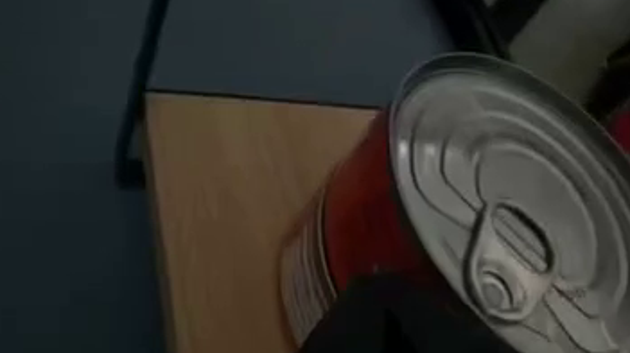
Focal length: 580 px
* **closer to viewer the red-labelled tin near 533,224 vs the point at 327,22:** red-labelled tin near 533,224
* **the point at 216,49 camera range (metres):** 0.274
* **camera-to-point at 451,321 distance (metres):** 0.081
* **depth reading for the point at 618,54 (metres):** 2.161
